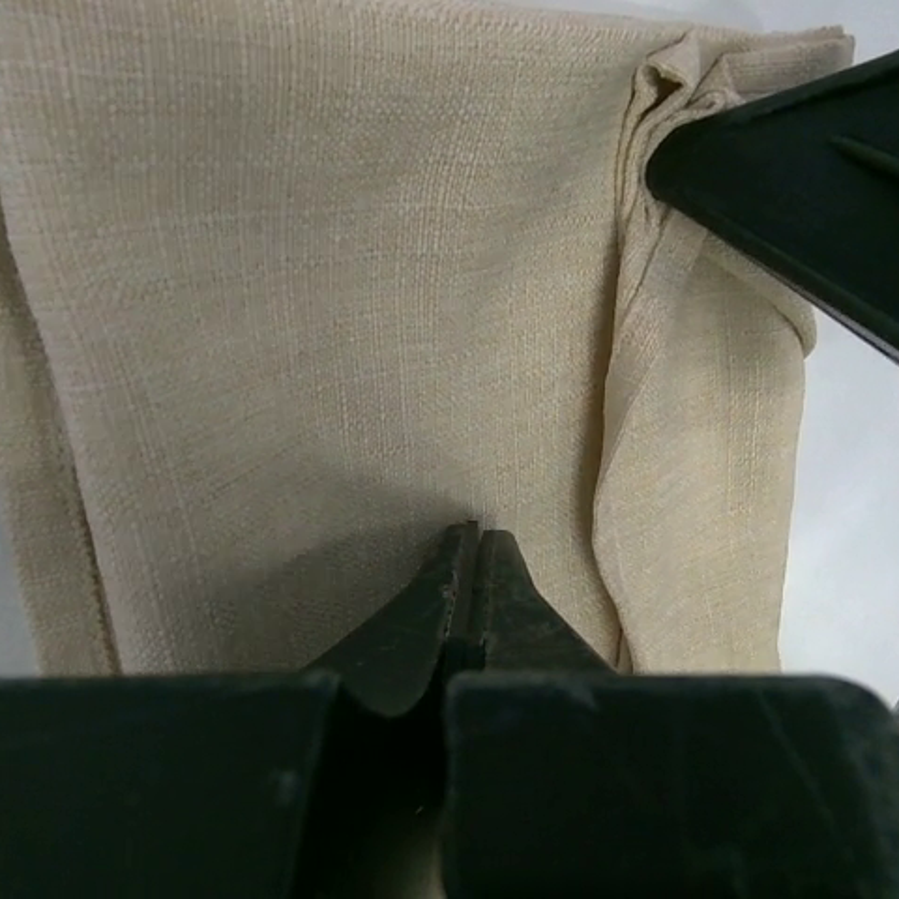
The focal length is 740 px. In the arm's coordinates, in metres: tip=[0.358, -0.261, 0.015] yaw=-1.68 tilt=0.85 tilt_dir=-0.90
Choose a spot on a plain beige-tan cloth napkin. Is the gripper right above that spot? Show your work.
Plain beige-tan cloth napkin: pixel (323, 281)
Going straight down, the gripper lands at: (468, 533)
Gap right in the image ≈ -0.029 m
Gap up in the image ≈ 0.053 m
Image right, in the arm's axes = (cos(yaw), sin(yaw)) = (cos(-1.68), sin(-1.68)) = (-0.109, -0.994)
Image up, in the arm's axes = (-sin(yaw), cos(yaw)) = (0.994, -0.109)
Move = gap right * image right + gap up * image up = -0.029 * (-0.109, -0.994) + 0.053 * (0.994, -0.109) = (0.056, 0.023) m
Goal = tip + move = (0.358, -0.261) + (0.056, 0.023) = (0.414, -0.238) m
Distance to move = sqrt(0.056^2 + 0.023^2) = 0.061 m
Lined up (within 0.02 m)? 0.061 >= 0.02, so no
